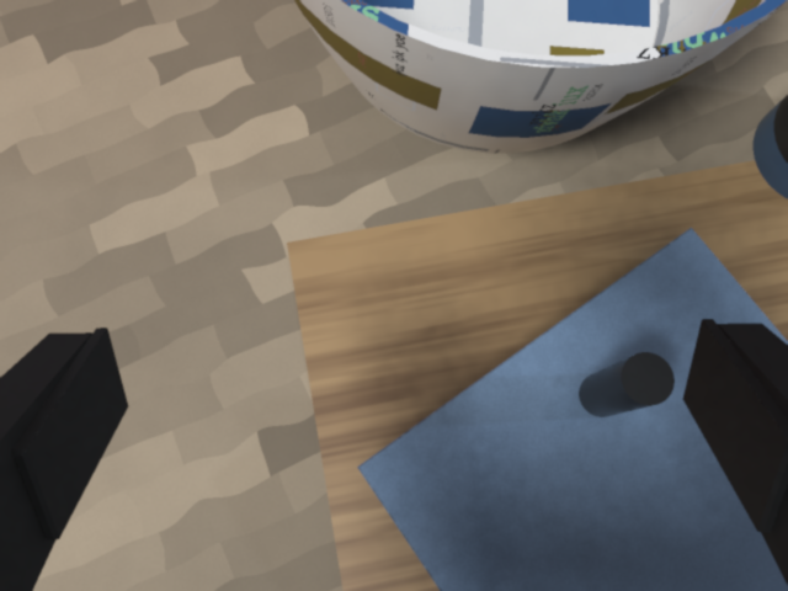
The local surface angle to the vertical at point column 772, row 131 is 1°.
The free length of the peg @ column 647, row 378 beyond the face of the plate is 38 millimeters.
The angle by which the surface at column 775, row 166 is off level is 90°.
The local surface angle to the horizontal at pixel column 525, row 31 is 0°.
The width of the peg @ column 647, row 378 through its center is 13 millimeters.
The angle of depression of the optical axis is 76°.
